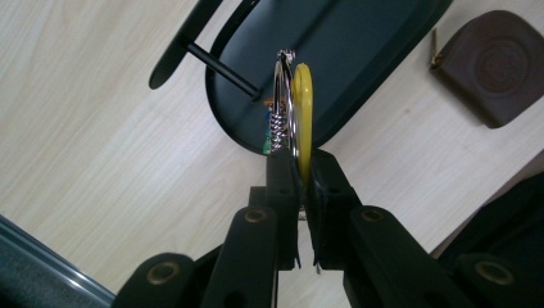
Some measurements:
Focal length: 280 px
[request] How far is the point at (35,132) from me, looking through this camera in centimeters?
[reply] 31
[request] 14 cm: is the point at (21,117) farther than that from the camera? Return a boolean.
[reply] True
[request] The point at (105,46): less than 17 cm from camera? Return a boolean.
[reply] False
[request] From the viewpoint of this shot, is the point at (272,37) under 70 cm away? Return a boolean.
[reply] True
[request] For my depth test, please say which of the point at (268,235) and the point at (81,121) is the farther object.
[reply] point at (81,121)
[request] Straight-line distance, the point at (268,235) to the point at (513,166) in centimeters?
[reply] 39
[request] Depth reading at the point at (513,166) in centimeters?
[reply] 33
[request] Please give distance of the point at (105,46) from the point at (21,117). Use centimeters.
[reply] 12
